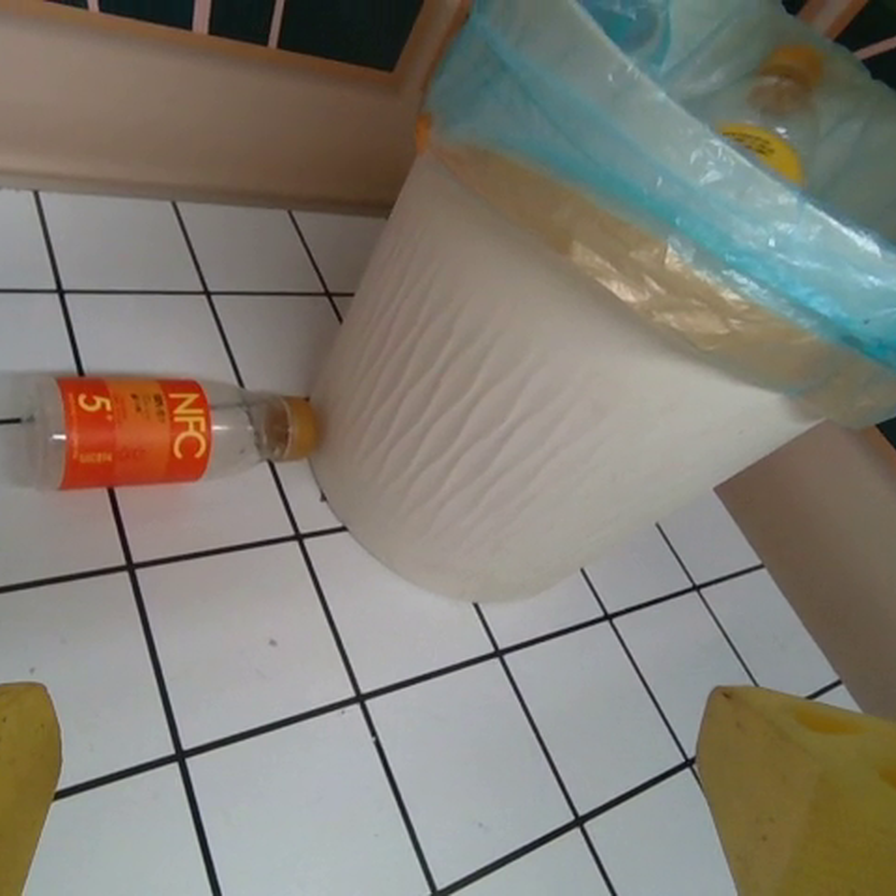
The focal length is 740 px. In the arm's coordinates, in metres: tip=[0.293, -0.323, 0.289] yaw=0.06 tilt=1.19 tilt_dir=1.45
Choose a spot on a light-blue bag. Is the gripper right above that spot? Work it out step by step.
Light-blue bag: pixel (534, 88)
Spot straight below the gripper: below the picture
Offset right in the picture ≈ 0.060 m
Offset up in the picture ≈ 0.225 m
Picture right, in the arm's axes = (cos(yaw), sin(yaw)) = (cos(0.06), sin(0.06)) = (0.998, 0.060)
Picture up, in the arm's axes = (-sin(yaw), cos(yaw)) = (-0.060, 0.998)
Move = offset right × picture right + offset up × picture up = 0.060 × (0.998, 0.060) + 0.225 × (-0.060, 0.998) = (0.046, 0.228) m
Goal = tip + move = (0.293, -0.323) + (0.046, 0.228) = (0.339, -0.095) m
Distance to move = √(0.046² + 0.228²) = 0.233 m
Lined up (within 0.02 m)? 0.233 ≥ 0.02, so no
